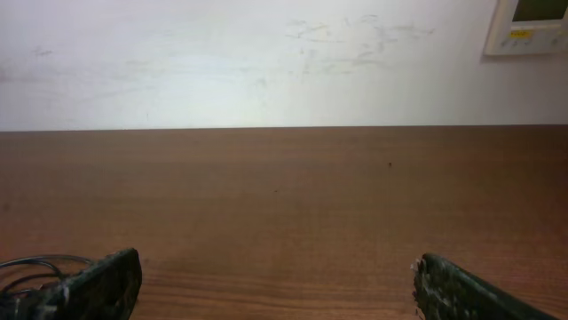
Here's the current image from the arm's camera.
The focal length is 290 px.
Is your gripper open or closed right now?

Open

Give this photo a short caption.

Bare brown surface beside a white wall

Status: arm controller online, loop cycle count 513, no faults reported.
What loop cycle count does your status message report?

The status message reports a loop cycle count of 513.

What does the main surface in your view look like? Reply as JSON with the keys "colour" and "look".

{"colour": "brown", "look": "wood grain"}

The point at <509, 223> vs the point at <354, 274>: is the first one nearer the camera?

No

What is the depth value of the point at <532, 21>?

51.2 cm

